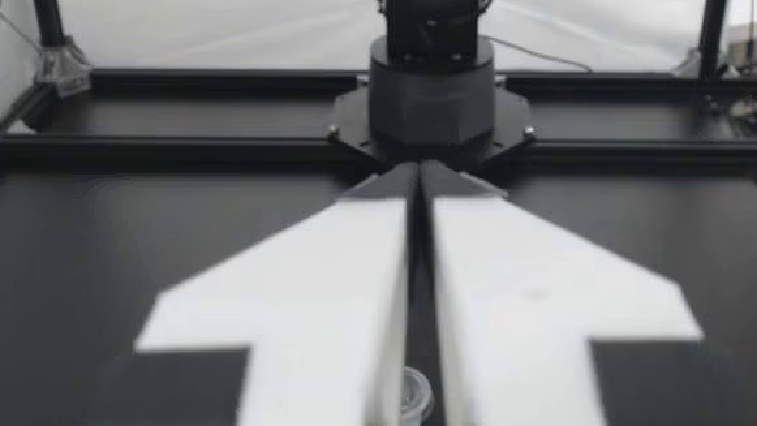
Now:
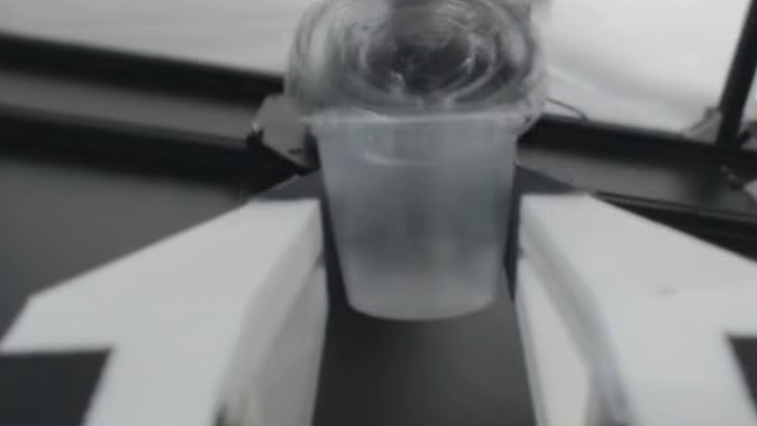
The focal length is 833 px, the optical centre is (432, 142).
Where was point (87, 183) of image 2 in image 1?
[223, 190]
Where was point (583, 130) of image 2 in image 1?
[586, 83]
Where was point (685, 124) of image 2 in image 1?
[674, 63]
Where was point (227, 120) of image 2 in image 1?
[308, 120]
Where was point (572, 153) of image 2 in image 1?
[579, 104]
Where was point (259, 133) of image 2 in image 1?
[336, 132]
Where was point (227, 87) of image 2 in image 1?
[303, 90]
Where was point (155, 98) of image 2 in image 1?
[252, 109]
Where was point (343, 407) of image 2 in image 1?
[419, 324]
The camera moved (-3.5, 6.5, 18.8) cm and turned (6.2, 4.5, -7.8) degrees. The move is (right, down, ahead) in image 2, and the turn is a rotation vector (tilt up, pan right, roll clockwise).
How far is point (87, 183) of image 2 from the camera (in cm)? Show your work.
In image 1: (223, 190)
Lens distortion: small
Corrected for the turn = (223, 190) rotated by (-6.2, -4.5, 7.8) degrees = (138, 249)
Disparity in y = 249 - 183 = 66 px
Pixels from centre = 249 - 142 = 107 px
Depth = (focal length · move down - pixels from centre · move ahead) / disparity = (833 · 6.5 - 107 · 18.8) / 66 = (5414.5 - 2011.6) / 66 = 3402.9 / 66 = 51.6 cm
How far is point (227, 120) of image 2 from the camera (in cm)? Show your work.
In image 1: (308, 120)
Lens distortion: small
Corrected for the turn = (308, 120) rotated by (-6.2, -4.5, 7.8) degrees = (238, 189)
Disparity in y = 189 - 120 = 69 px
Pixels from centre = 189 - 142 = 47 px
Depth = (focal length · move down - pixels from centre · move ahead) / disparity = (833 · 6.5 - 47 · 18.8) / 69 = (5414.5 - 883.6) / 69 = 4530.9 / 69 = 65.7 cm
